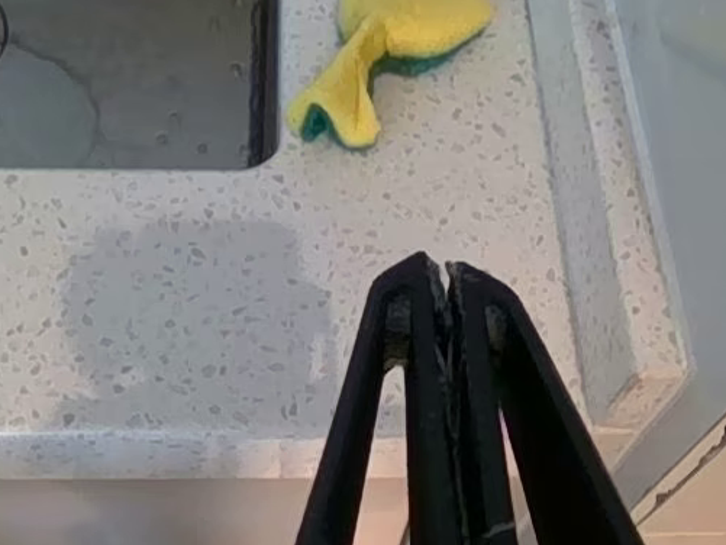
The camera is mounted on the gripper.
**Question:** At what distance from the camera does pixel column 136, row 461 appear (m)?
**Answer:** 0.291 meters

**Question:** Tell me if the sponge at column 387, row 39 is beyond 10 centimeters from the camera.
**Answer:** Yes

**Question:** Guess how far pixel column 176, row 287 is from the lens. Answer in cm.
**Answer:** 31.1 centimeters

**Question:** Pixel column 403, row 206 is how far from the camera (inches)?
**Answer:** 13.2 inches

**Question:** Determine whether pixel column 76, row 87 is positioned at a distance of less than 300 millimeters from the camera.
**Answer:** No

